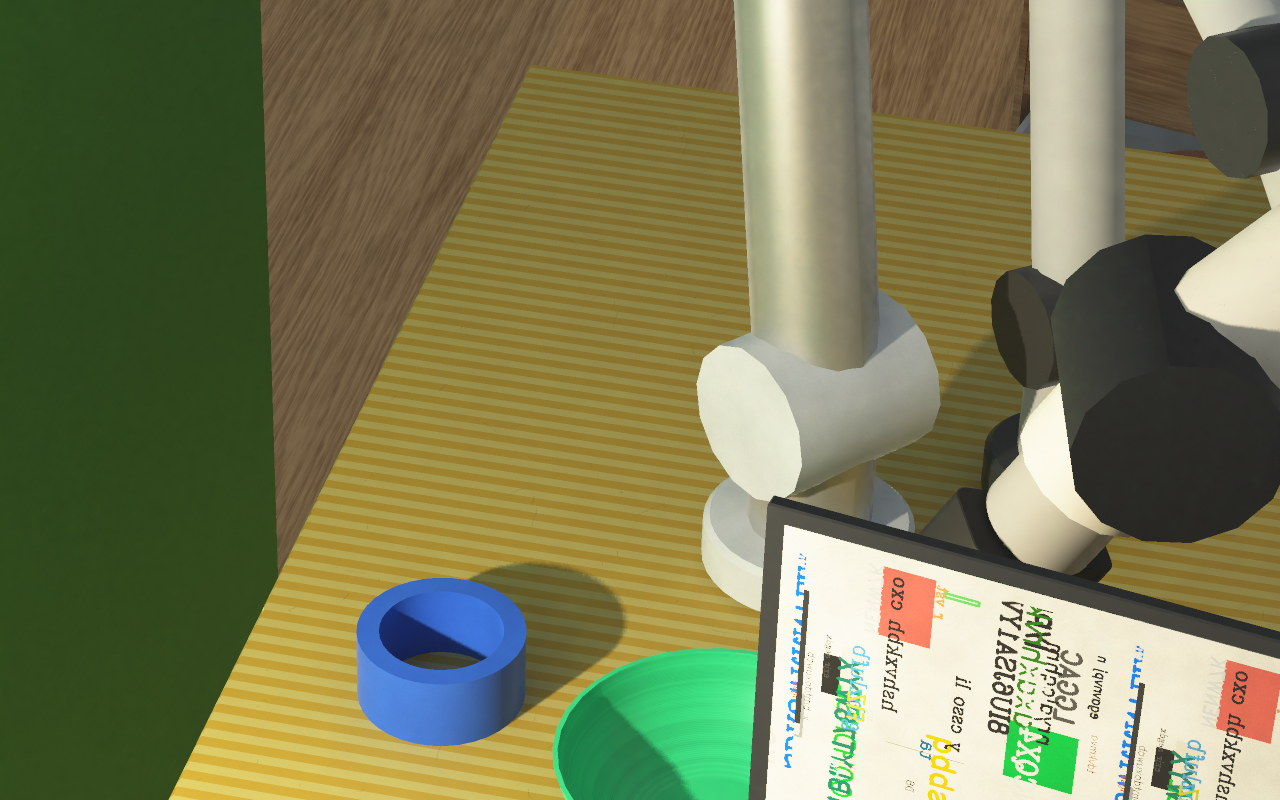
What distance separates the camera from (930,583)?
5.501 feet

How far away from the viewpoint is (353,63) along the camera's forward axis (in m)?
4.305

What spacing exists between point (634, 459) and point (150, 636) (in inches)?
23.17

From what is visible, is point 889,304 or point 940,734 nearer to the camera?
point 940,734

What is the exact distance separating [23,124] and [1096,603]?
3.378ft

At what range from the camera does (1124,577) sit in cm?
239.5

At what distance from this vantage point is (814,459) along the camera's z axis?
2.268 metres

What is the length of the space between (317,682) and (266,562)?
95.5 cm

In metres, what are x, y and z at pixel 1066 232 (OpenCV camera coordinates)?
(0.268, -0.105, 2.333)

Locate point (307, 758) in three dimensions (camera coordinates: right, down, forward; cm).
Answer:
(-19.9, 21.5, 222.4)

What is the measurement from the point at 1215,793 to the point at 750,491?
2.234 ft

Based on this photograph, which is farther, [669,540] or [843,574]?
[669,540]

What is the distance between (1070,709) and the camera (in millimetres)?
1684

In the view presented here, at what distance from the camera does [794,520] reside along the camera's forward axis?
66.48 inches

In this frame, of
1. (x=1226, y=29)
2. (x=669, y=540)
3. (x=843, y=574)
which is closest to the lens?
(x=843, y=574)

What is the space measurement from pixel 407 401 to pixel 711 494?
249 millimetres

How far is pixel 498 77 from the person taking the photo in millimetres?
4289

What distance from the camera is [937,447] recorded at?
8.219 feet

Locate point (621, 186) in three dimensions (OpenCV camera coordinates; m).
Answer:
(-0.014, -0.159, 2.764)

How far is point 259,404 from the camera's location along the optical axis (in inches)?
123.05

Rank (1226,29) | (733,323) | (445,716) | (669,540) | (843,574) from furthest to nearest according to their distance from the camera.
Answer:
(733,323) > (669,540) > (445,716) > (1226,29) > (843,574)

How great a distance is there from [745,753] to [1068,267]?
0.380 m
